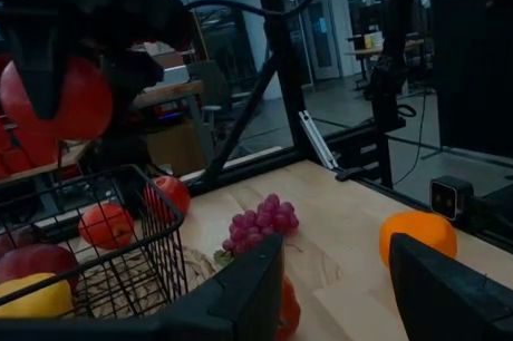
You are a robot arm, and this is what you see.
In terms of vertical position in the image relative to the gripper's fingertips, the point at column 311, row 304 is further down.
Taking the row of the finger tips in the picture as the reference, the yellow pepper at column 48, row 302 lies below it.
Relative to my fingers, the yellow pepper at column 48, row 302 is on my left.
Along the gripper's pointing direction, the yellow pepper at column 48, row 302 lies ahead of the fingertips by 7.6 inches.
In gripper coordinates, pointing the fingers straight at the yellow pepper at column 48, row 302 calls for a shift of 10.5 inches left and 6.6 inches down.
